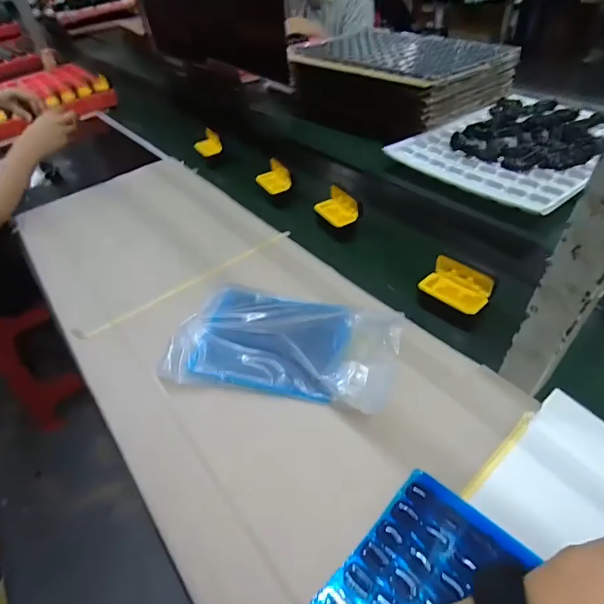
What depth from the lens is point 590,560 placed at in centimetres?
18.0

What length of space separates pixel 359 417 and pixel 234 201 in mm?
520

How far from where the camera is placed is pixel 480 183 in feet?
2.461

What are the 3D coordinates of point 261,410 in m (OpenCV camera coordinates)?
(-0.045, 0.122, 0.443)

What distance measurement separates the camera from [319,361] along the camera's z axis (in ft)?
1.509

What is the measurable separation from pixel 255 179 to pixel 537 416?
2.113 ft

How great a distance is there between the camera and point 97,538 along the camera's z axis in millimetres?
1027

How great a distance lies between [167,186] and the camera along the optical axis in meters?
0.835

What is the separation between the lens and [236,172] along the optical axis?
2.818 ft

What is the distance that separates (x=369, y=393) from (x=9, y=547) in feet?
4.193

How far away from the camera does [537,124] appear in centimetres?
86.0

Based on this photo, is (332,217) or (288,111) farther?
(288,111)

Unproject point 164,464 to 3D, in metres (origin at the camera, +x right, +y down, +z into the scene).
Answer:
(-0.143, 0.169, 0.412)

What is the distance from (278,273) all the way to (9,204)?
24.07 inches

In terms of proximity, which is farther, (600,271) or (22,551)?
(22,551)

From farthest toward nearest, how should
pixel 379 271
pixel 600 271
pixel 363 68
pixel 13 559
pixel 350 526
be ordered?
pixel 13 559 → pixel 363 68 → pixel 379 271 → pixel 350 526 → pixel 600 271

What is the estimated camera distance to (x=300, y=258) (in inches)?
25.24

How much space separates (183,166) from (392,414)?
0.780m

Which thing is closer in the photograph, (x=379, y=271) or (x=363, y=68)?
(x=379, y=271)

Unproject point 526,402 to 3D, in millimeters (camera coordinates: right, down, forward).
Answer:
(233, 105, 411)

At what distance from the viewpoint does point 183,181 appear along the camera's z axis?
852 millimetres

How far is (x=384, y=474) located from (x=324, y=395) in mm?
101

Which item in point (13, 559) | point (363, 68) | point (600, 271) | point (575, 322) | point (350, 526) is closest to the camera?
point (600, 271)
